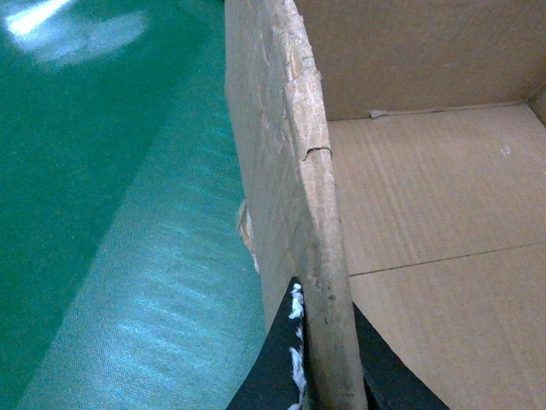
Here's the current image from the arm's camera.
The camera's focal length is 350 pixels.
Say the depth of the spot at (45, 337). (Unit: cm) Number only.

23.1

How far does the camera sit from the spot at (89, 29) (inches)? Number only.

14.4

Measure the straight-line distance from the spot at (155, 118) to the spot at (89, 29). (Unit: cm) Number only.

14.6

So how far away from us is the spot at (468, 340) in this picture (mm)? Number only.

239

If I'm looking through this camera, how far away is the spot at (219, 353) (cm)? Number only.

22.9

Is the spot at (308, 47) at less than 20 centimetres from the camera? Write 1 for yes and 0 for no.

1

